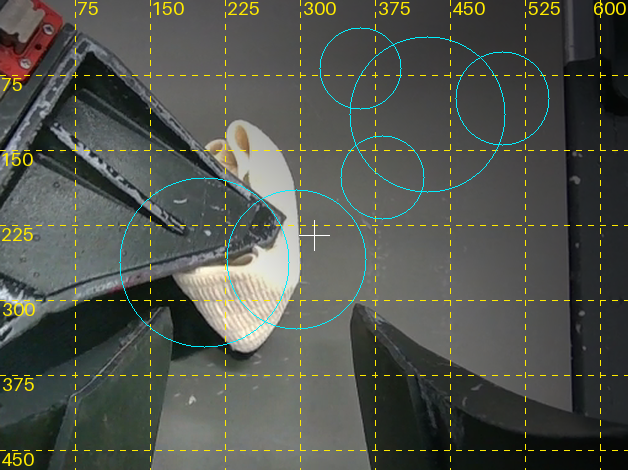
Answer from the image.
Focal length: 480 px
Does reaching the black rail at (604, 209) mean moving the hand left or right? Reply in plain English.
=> Right, judging by the image.
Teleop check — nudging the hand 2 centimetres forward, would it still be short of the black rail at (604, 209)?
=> Yes.
